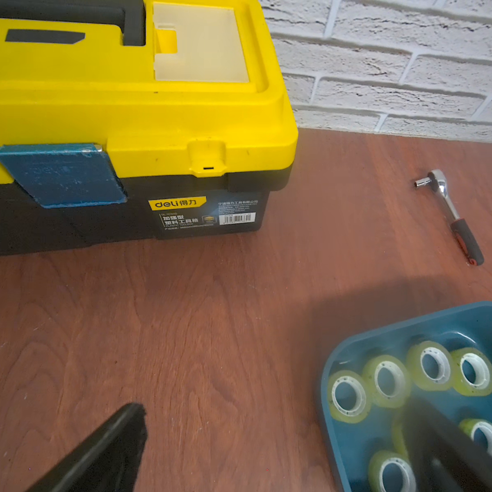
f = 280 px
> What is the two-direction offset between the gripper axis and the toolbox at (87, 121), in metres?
It's 0.127 m to the left and 0.078 m up.
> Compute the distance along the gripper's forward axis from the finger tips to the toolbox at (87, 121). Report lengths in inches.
Approx. 5.5 in.
